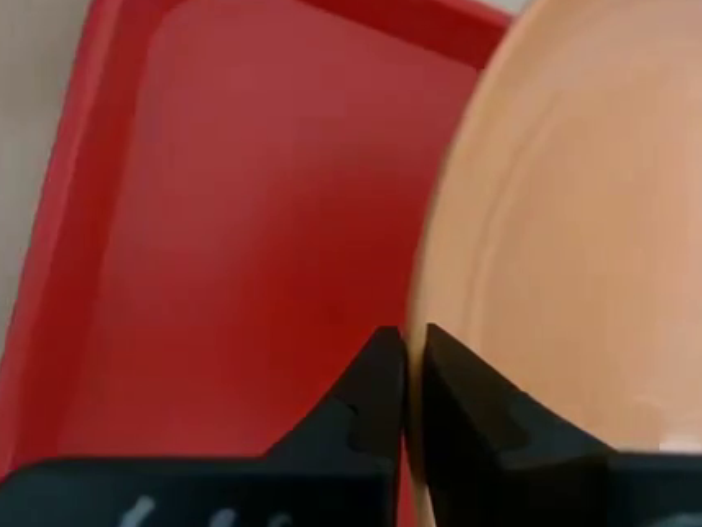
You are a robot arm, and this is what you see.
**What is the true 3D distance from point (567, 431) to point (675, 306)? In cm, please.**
11.8 centimetres

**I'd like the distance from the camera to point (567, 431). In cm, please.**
6.4 centimetres

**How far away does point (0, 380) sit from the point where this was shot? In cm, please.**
17.4 centimetres

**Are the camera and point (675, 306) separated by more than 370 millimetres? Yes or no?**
No

